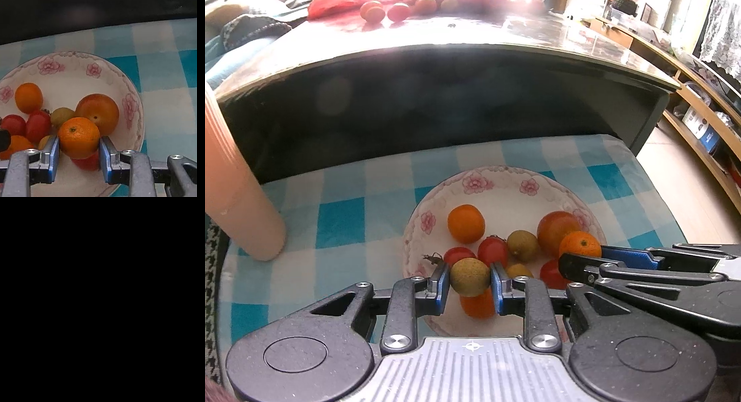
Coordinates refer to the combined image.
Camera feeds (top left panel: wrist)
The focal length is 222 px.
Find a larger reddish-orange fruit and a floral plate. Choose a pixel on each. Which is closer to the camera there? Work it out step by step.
Larger reddish-orange fruit: pixel (97, 110), depth ≈ 19.4 cm
Floral plate: pixel (71, 64), depth ≈ 26.2 cm
Depths: 19.4 < 26.2
Closer to the camera: larger reddish-orange fruit
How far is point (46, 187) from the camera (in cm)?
20.2
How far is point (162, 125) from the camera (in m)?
0.219
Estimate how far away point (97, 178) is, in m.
0.190
